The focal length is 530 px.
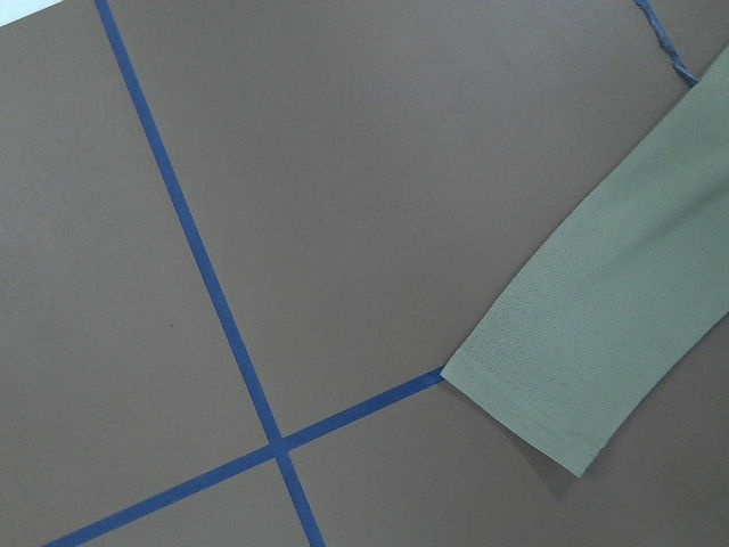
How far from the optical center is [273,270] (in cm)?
39.9

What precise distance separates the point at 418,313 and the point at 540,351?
0.092 metres

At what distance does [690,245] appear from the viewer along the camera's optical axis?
39.3 centimetres

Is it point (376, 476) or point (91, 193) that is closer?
point (376, 476)

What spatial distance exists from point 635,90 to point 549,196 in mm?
111

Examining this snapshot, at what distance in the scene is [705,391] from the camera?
0.380m

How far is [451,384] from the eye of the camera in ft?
1.263

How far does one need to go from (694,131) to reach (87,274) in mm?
475

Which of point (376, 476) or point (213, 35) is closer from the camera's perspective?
point (376, 476)

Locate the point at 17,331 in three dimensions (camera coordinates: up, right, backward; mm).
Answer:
(-41, -260, -396)

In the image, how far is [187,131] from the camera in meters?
0.416

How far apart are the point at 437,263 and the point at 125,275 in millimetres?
236

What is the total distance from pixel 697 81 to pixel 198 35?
398 millimetres

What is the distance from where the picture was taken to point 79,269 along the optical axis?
1.317 ft

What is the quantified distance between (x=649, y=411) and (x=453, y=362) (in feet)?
0.474

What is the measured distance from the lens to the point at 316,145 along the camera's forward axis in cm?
41.2

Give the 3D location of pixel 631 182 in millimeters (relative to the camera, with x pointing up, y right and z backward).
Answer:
(71, 202, -401)

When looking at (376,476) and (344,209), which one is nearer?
(376,476)

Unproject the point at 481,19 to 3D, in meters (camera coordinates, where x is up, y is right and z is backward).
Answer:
(0.206, 0.093, -0.424)

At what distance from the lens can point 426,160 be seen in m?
0.409

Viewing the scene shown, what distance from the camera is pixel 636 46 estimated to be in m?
0.419
